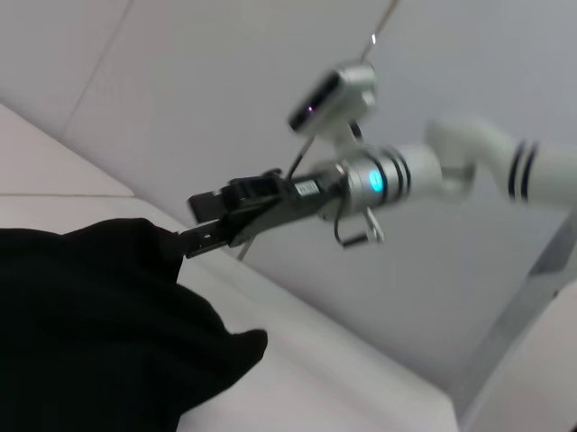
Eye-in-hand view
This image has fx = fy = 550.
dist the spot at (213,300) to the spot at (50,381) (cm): 31.4
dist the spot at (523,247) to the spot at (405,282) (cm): 16.8
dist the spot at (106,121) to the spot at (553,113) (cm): 67.1
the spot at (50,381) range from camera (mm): 339
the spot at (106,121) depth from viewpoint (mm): 903
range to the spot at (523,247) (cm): 77.4
